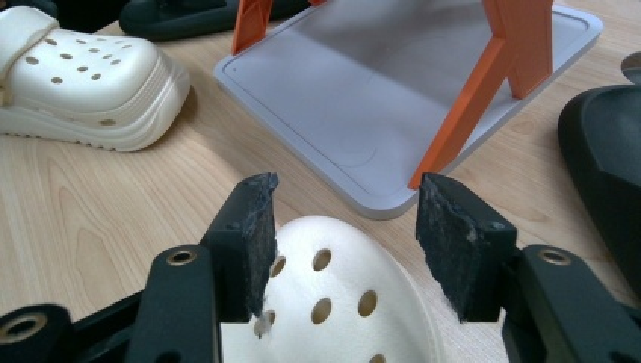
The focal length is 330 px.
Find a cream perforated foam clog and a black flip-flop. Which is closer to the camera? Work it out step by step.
Cream perforated foam clog: at (94, 88), depth ≈ 25.0 cm
Black flip-flop: at (599, 120), depth ≈ 19.2 cm
Depths: 19.2 < 25.0
Closer: black flip-flop
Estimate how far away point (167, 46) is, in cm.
39.3
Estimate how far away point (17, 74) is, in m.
0.259
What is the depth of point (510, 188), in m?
0.206
